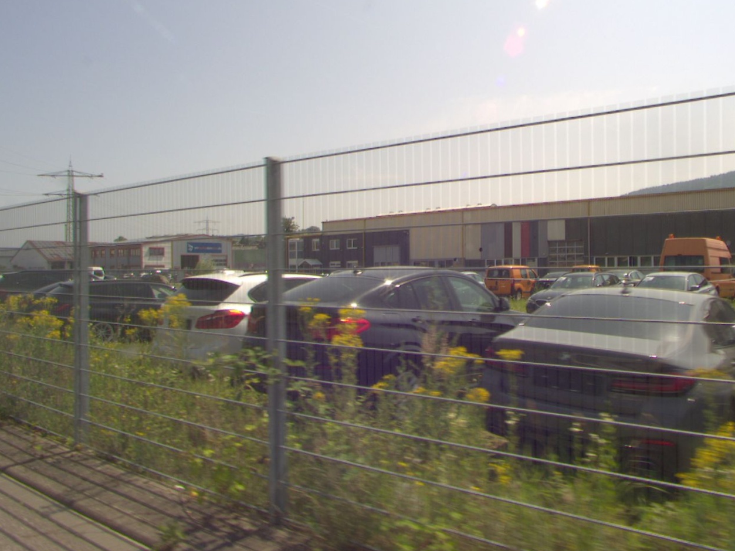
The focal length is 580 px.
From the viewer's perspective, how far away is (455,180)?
8.60 feet

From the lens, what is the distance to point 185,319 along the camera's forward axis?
14.8ft

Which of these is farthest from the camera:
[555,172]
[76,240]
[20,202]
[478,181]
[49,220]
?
[20,202]

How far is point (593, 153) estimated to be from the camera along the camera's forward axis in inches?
88.5

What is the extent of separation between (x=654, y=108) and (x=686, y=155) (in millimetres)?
238

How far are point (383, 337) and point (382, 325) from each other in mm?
71

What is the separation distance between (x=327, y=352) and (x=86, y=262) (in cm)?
225

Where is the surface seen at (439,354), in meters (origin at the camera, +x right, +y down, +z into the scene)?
(0.58, 0.61, 4.59)

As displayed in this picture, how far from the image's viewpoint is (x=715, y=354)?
4.16m

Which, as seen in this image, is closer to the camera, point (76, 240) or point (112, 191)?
point (112, 191)

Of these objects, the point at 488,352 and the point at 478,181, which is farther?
the point at 488,352

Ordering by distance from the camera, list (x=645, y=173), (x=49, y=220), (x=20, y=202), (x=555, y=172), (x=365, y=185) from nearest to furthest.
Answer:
(x=645, y=173) → (x=555, y=172) → (x=365, y=185) → (x=49, y=220) → (x=20, y=202)

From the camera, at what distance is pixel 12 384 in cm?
689

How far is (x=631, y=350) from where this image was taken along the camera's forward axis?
377 cm

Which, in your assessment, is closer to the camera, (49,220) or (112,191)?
(112,191)

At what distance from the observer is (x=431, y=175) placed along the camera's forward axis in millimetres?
2725

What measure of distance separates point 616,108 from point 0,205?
246 inches

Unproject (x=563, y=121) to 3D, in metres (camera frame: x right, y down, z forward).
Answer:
(0.83, -0.62, 2.35)

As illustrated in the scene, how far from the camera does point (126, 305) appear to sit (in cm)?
498

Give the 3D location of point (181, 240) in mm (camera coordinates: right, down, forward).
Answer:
(-1212, -224, 3921)

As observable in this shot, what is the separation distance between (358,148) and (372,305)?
31.6 inches

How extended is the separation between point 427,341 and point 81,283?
115 inches

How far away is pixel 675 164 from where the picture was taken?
2027 millimetres
